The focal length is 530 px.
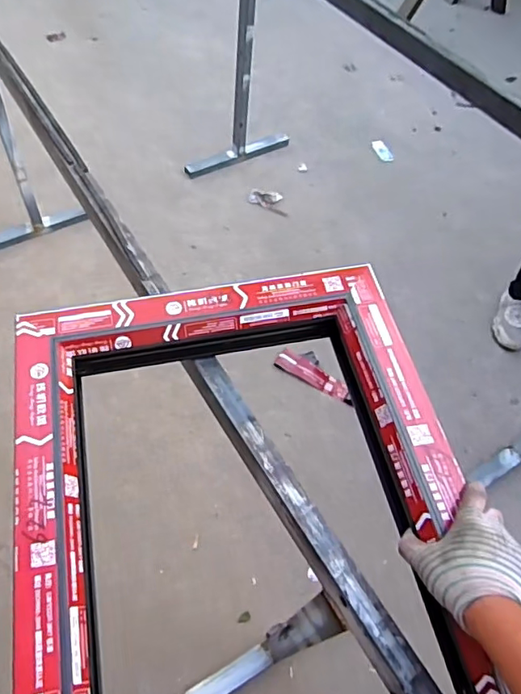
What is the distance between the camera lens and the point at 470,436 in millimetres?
1732

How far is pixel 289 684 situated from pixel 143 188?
1.894m

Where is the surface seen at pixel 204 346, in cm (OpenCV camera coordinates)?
(-8.5, 0.0, 79.1)

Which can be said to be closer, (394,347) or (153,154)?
(394,347)

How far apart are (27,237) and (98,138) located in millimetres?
488

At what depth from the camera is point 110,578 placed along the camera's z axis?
4.422 feet

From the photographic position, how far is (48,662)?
497 mm

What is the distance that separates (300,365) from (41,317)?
46.68 inches

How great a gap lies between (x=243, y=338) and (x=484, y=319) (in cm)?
145.0

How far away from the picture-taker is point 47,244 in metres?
2.088

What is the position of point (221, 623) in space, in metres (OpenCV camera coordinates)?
(-0.104, 0.729, 1.367)

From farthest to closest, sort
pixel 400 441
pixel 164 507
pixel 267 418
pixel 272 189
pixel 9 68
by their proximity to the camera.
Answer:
pixel 272 189 → pixel 267 418 → pixel 164 507 → pixel 9 68 → pixel 400 441

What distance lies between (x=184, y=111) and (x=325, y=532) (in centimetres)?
222.1

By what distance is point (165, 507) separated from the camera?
1.496 meters

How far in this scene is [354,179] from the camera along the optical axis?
2.463 metres

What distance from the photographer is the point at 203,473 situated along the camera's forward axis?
5.128ft

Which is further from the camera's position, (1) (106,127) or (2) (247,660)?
(1) (106,127)

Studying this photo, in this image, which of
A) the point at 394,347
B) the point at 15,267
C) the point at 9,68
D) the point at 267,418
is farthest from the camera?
the point at 15,267

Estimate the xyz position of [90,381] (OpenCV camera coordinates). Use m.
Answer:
(-0.550, 0.111, 1.679)

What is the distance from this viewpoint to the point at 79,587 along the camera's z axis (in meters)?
0.549

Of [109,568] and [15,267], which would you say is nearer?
[109,568]

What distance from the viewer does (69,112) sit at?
2.246m

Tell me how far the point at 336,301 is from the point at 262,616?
0.990 metres
